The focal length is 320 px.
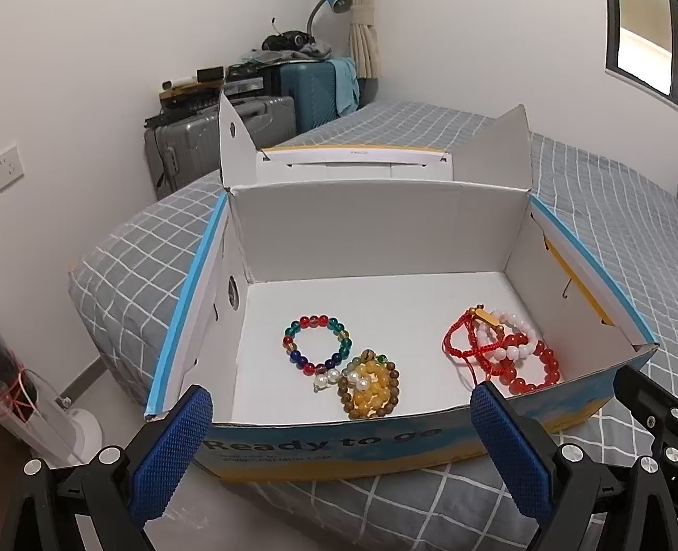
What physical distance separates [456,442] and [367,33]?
1.41 meters

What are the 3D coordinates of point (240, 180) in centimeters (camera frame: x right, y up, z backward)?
(-12.2, 12.0, -37.6)

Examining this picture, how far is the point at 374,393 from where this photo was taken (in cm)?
25.1

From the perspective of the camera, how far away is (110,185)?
748mm

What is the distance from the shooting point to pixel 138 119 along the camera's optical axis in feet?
2.44

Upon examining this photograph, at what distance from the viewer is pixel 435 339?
0.30 meters

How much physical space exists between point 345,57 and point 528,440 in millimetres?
1458

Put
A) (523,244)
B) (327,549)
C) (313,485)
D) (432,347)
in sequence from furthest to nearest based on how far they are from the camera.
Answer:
(327,549) > (523,244) > (432,347) > (313,485)

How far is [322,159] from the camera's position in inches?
20.54

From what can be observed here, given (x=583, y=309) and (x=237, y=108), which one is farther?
(x=237, y=108)

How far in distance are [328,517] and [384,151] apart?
53.4 cm

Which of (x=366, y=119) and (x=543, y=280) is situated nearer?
(x=543, y=280)

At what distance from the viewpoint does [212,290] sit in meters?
0.23

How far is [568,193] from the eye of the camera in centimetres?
71.0

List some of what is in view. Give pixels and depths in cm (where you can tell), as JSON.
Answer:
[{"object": "multicolored bead bracelet", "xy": [317, 343]}, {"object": "bed", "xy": [604, 208], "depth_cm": 66.8}, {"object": "red bead bracelet", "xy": [536, 370]}, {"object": "white bead bracelet", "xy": [509, 336]}, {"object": "open cardboard box", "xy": [385, 292], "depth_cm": 35.7}]

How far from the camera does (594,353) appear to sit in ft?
0.73

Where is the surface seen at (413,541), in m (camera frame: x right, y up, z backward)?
(0.060, -0.211, -0.187)

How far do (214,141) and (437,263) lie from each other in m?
0.68
